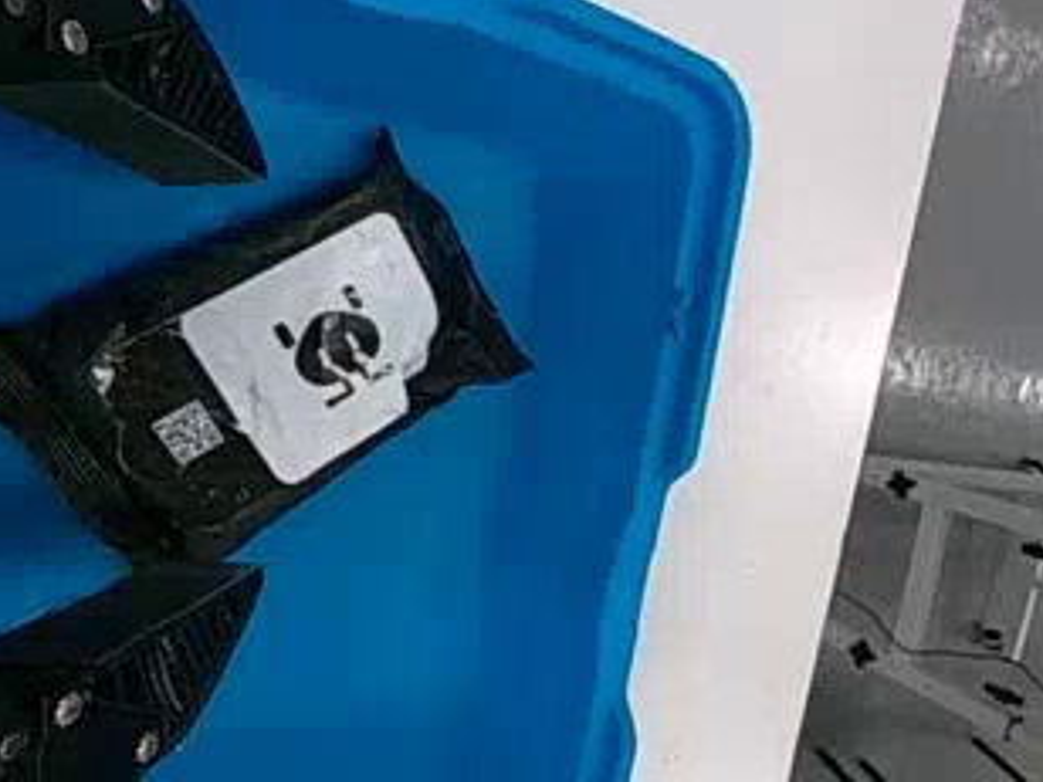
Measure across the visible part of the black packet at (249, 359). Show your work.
Actual size ≈ 13.1 cm
Edge pixels: (48, 472), (459, 243)
Size in the image = √((459 - 48)² + (472 - 243)²) = 470 px
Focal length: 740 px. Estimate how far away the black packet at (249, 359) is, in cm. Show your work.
Distance = focal length × actual size / size in the image = 740 × 13.1 / 470 = 20.6 cm
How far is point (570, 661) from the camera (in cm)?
24.2
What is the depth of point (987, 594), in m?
1.86
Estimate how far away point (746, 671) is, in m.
0.37
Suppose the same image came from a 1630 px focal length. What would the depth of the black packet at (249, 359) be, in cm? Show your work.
Distance = focal length × actual size / size in the image = 1630 × 13.1 / 470 = 45.4 cm
